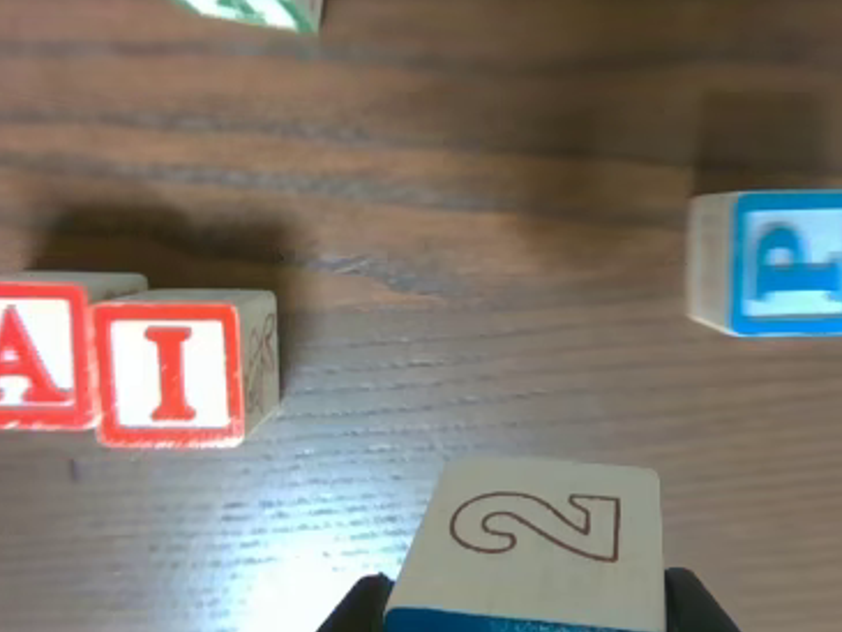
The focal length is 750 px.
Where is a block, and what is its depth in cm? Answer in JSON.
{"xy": [524, 617], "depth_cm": 7.6}
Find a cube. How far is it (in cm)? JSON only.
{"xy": [12, 321], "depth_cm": 14.9}
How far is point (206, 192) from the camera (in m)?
0.176
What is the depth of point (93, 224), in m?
0.176
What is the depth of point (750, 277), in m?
0.154
